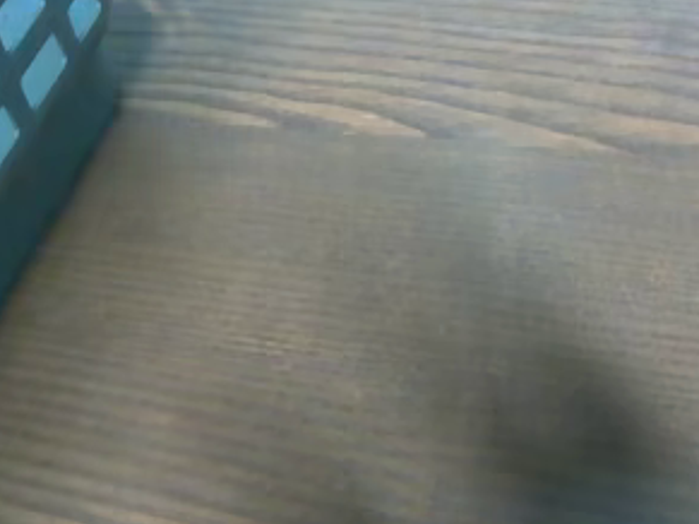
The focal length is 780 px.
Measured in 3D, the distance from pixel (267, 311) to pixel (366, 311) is 3.3 cm.
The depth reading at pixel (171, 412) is 24.2 cm.
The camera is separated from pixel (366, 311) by 25.6 cm.
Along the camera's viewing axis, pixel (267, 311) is 26.1 cm out.
